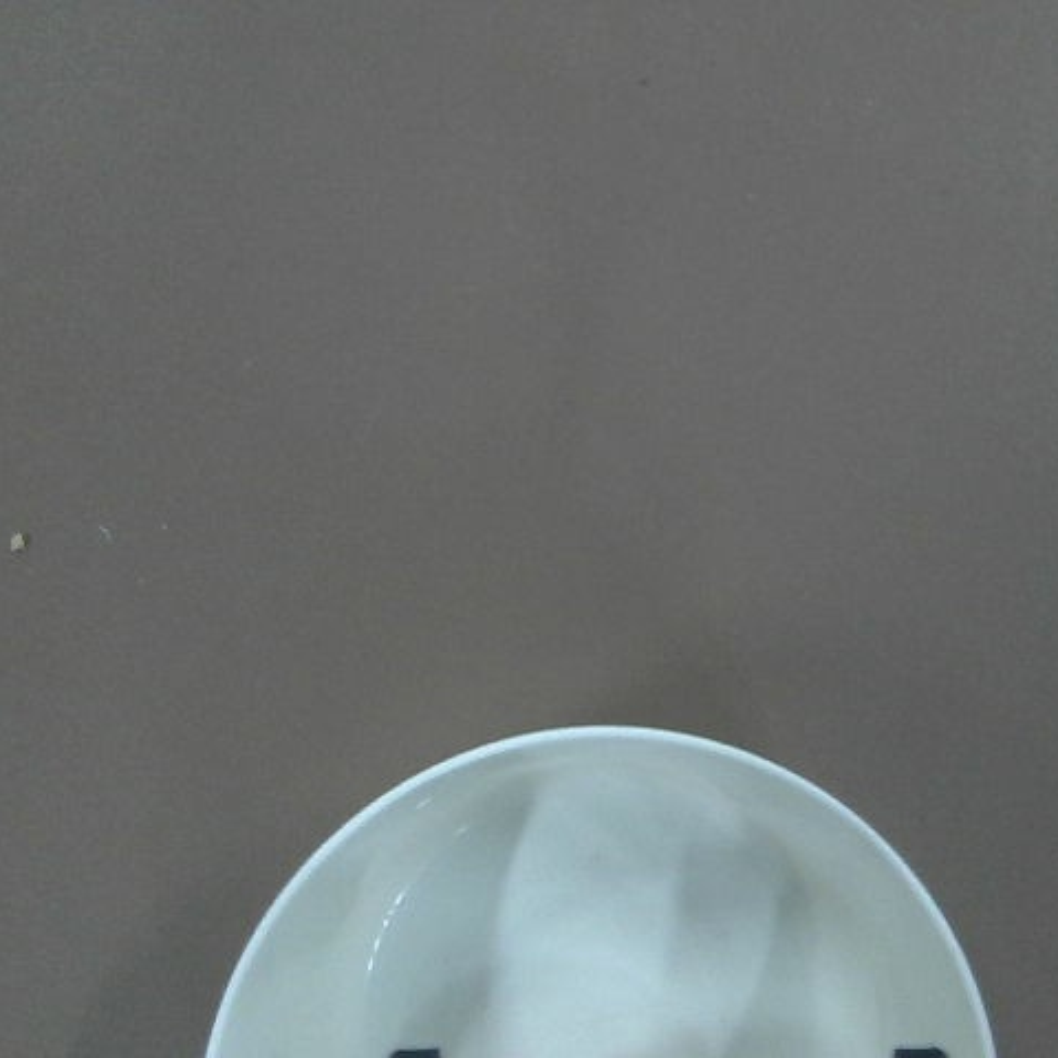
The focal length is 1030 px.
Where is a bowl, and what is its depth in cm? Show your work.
Position in the image: (576, 891)
Edges: (283, 892), (924, 892)
Apparent span = 924 - 283 = 641 px
Actual span ≈ 11.1 cm
Depth = focal length × actual span / apparent span = 1030 × 11.1 / 641 = 17.8 cm
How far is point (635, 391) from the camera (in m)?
0.21
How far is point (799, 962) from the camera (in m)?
0.20
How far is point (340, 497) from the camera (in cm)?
20.2
